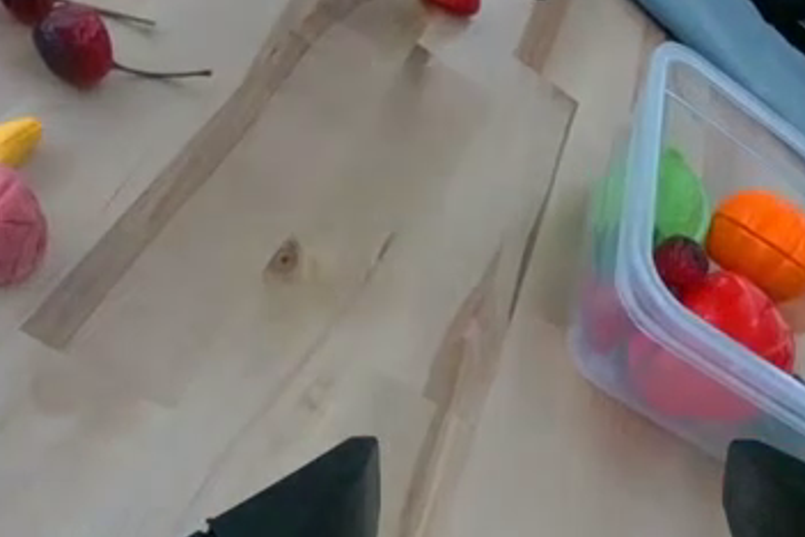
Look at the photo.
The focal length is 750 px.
Q1. Suppose someone pokes the dark red berry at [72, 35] so it slides left in the picture; does it go toward the centre or away from the centre of the frame?
[A] toward the centre
[B] away from the centre
A1. B

Q2. Would cropping away the right half of the photo leave the dark red berry in it?
[A] yes
[B] no
A2. A

